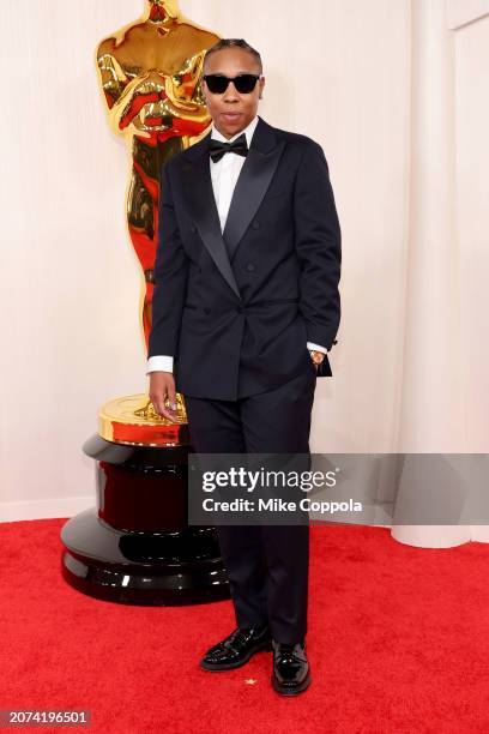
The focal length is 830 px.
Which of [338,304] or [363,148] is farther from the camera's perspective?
[363,148]

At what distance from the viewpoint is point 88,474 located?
348 cm

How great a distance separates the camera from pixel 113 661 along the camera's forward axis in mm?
2201

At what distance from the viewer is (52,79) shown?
322 cm

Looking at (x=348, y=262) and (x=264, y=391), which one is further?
(x=348, y=262)

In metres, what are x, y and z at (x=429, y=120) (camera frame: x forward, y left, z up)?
(3.01, -0.67, 0.89)

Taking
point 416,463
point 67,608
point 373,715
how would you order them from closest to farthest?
point 373,715
point 67,608
point 416,463

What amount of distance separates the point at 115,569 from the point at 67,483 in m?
0.92

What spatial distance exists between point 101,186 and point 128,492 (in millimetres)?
1298

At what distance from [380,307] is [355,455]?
2.03 feet

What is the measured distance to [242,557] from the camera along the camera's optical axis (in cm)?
215

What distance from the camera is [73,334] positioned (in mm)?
3381

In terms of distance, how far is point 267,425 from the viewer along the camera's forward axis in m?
1.99

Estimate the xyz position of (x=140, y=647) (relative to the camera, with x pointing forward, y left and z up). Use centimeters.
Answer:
(228, 28, -77)

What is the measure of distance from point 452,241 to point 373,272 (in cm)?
39

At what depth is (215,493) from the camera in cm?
215

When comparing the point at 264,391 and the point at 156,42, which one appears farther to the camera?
the point at 156,42

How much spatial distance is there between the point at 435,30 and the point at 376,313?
107 cm

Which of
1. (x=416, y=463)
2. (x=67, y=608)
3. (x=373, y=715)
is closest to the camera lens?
(x=373, y=715)

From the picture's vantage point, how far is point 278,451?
201 cm

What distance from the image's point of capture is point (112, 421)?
272 cm

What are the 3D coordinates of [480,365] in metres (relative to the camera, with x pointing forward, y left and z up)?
(3.07, -0.87, 0.01)

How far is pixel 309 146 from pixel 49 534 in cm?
193
